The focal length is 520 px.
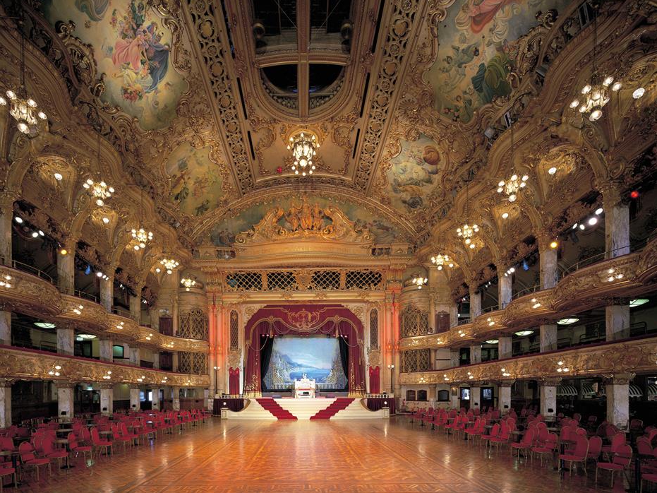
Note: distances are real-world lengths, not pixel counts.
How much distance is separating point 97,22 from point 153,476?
12139 mm

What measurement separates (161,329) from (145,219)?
8.51 m

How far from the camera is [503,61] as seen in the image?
16.6 meters

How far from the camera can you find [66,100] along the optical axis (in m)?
14.4

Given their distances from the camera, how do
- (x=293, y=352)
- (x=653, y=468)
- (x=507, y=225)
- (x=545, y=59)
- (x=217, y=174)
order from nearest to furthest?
(x=653, y=468) < (x=545, y=59) < (x=507, y=225) < (x=217, y=174) < (x=293, y=352)

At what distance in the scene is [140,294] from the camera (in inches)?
1021

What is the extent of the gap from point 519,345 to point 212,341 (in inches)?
701

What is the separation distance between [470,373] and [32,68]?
19597 mm

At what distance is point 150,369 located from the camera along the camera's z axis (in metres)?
23.6

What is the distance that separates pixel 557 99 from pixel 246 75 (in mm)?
11198

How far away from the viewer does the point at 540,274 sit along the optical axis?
18553mm

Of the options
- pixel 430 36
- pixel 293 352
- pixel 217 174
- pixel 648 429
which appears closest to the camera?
pixel 648 429

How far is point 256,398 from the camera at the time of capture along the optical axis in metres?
28.7

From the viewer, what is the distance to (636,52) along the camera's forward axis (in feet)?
38.8

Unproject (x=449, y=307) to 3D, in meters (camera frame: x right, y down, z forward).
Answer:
(6.64, 3.36, 29.08)

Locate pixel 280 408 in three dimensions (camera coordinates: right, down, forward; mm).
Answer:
(-2550, 8538, 27477)

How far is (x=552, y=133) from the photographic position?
49.9 ft

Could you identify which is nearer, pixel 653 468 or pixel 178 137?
pixel 653 468

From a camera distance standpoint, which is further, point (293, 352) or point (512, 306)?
point (293, 352)

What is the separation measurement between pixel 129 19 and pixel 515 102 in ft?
39.3

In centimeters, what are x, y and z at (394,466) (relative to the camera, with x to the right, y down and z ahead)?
(144, 482, 1155)

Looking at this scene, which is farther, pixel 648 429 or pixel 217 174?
pixel 217 174

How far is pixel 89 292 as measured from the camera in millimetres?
25268
